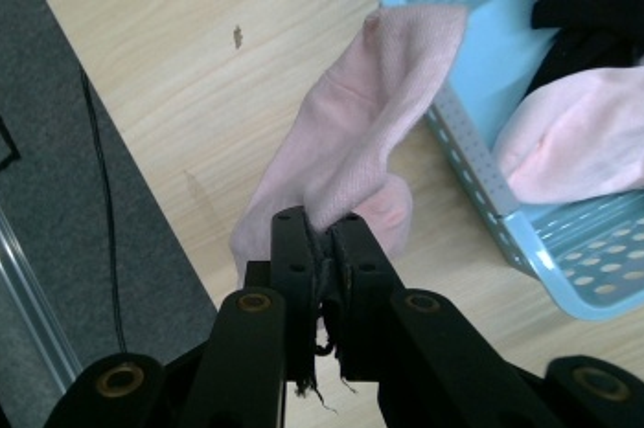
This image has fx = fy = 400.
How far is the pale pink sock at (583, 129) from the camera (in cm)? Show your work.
True size ≈ 7.5 cm
Edges: (579, 74), (590, 197)
Size in the image = √((590 - 579)² + (197 - 74)²) = 123 px
Depth = focal length × true size / size in the image = 400 × 7.5 / 123 = 24.4 cm
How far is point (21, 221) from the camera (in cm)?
97.8
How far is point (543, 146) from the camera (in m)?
0.248
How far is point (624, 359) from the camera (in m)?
0.266
